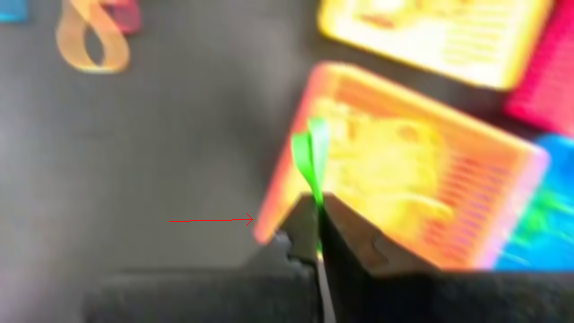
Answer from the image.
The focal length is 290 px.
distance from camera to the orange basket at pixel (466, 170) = 222 millimeters.
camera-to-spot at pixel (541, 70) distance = 222 millimeters.
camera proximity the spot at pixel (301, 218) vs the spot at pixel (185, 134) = The spot at pixel (301, 218).
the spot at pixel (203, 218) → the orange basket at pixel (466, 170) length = 205 millimeters.
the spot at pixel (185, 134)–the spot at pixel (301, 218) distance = 150 millimeters.
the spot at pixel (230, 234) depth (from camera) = 226 millimeters.
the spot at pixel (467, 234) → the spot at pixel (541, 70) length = 139 millimeters.
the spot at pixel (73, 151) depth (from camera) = 199 millimeters.
